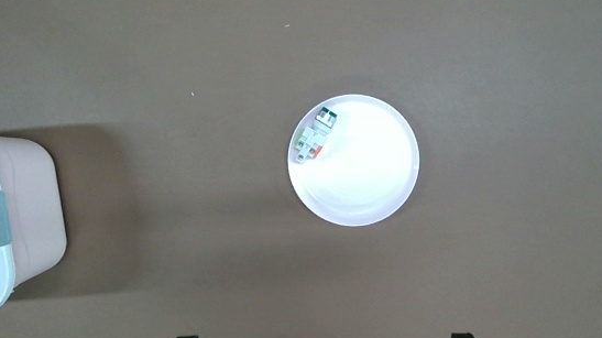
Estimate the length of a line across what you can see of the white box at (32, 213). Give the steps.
Real size ≈ 18.8 cm
Endpoints: (32, 142), (32, 276)
Size in pixels = 276 - 142 = 134 px
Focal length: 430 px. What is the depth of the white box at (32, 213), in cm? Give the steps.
Distance from the camera = focal length · real size / size in pixels = 430 · 18.8 / 134 = 60.3 cm
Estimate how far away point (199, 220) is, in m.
0.632
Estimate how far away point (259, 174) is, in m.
0.621
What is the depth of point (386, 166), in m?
0.610
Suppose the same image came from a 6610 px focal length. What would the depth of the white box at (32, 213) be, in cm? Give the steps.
Distance from the camera = focal length · real size / size in pixels = 6610 · 18.8 / 134 = 927.4 cm
